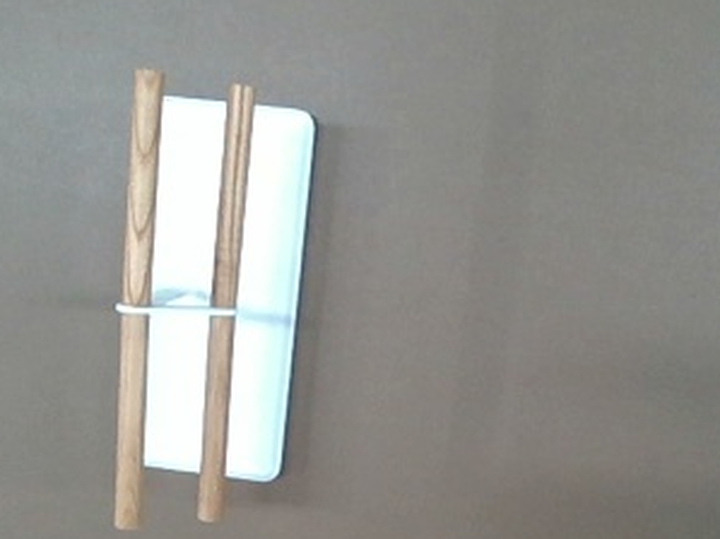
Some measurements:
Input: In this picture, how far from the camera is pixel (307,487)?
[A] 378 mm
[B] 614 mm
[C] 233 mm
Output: B
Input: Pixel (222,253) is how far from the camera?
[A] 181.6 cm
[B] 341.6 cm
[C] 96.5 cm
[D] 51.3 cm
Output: D
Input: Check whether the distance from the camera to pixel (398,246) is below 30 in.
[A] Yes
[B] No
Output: A
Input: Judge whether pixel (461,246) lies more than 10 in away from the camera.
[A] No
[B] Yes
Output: B
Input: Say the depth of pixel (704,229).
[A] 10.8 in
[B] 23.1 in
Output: B
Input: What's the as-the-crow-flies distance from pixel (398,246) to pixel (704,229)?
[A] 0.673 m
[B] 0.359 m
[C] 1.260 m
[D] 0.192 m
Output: D
